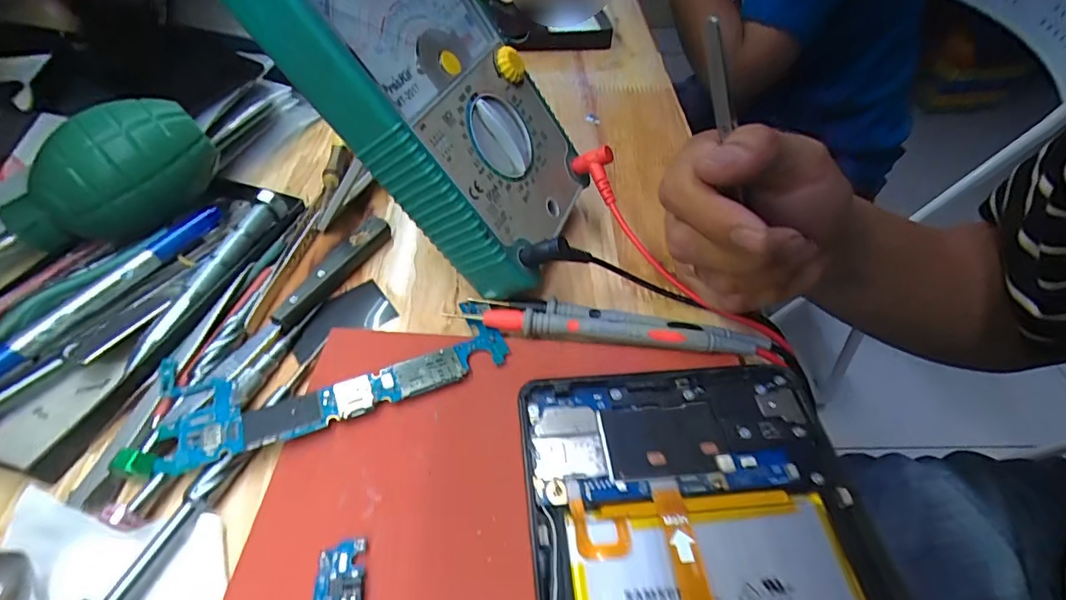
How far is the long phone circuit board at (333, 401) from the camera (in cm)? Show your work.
Opposite edges: (155, 459), (505, 339)
Actual size ≈ 16.2 cm
Size in pixels = √((505 - 155)² + (459 - 339)²) = 370 px
Focal length ≈ 500 px
Depth = focal length × actual size / size in pixels = 500 × 16.2 / 370 = 21.9 cm
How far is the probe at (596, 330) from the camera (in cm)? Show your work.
Opposite edges: (460, 316), (771, 343)
Actual size ≈ 14.9 cm
Size in pixels = √((771 - 460)² + (343 - 316)²) = 312 px
Depth = focal length × actual size / size in pixels = 500 × 14.9 / 312 = 23.9 cm
